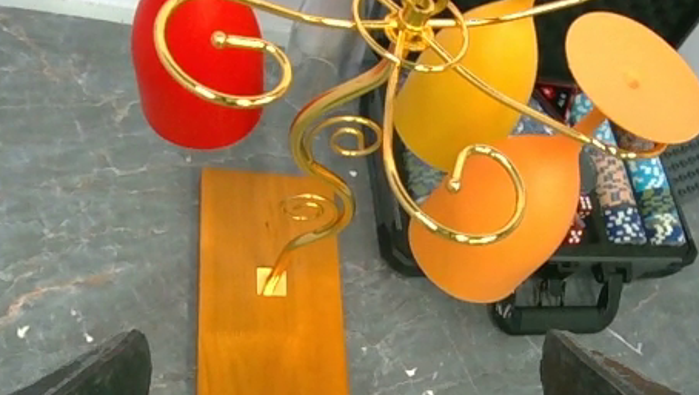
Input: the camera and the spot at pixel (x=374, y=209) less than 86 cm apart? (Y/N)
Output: Y.
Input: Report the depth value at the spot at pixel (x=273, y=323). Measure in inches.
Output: 21.2 in.
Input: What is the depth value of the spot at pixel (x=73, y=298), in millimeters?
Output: 520 mm.
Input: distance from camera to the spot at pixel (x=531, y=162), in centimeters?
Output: 35.9 cm.
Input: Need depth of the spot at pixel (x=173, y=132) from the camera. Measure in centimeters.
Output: 42.0 cm.
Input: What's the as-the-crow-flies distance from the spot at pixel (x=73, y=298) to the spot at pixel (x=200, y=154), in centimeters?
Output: 17.6 cm.
